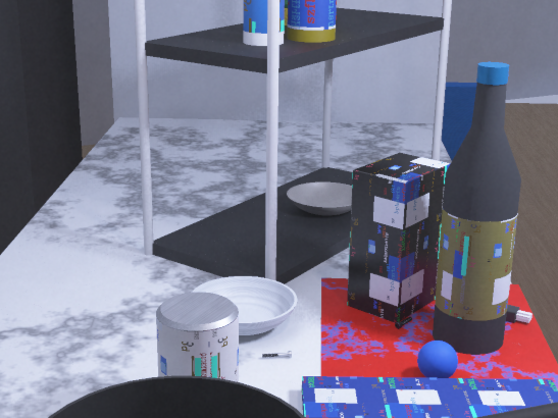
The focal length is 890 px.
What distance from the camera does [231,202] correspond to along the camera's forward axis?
1.400 metres

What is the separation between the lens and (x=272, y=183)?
103.6 centimetres

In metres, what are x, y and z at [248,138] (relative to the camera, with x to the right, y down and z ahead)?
(-0.060, -0.140, 1.760)

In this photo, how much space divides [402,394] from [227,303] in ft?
0.618

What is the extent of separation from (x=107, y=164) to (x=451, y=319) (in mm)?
822

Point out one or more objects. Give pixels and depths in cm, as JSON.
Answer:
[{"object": "ball", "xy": [437, 360], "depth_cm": 87.9}, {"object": "bowl", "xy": [254, 301], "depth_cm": 104.5}, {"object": "box", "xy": [395, 234], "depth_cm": 98.5}]

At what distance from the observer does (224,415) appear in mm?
680

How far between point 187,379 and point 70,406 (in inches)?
3.52

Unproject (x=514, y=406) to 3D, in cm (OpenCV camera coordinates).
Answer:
(21.6, 18.1, 82.8)

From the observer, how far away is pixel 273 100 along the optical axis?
39.50 inches

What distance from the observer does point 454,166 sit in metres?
0.913

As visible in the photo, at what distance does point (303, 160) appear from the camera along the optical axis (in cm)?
162.0

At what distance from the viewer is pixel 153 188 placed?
1.461 meters

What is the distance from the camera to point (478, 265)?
918 mm
